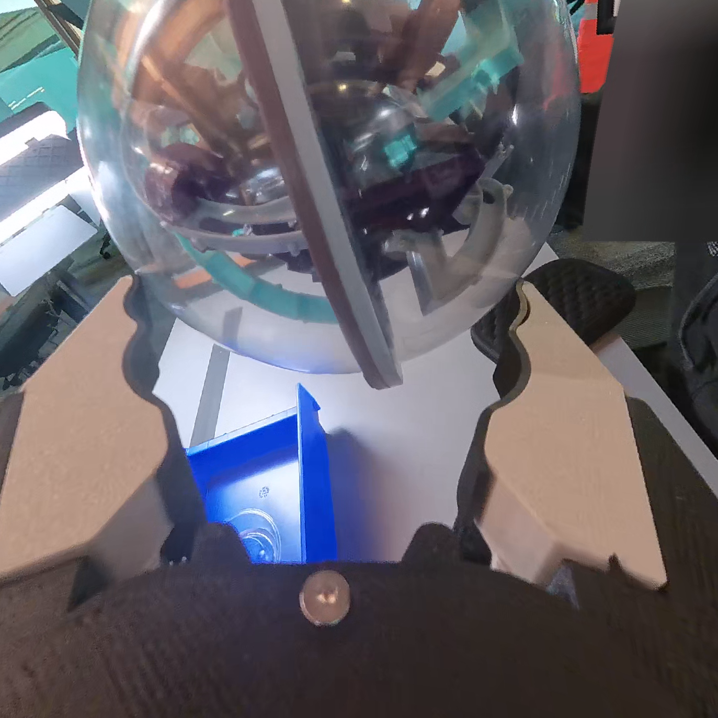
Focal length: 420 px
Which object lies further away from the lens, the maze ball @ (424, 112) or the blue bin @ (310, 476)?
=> blue bin
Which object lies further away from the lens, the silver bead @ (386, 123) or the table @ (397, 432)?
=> table
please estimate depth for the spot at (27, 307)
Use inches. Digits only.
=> 69.9
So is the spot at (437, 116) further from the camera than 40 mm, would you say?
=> yep
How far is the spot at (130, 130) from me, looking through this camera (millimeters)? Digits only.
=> 91
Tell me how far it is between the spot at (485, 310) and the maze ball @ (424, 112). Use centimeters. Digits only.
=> 5.5
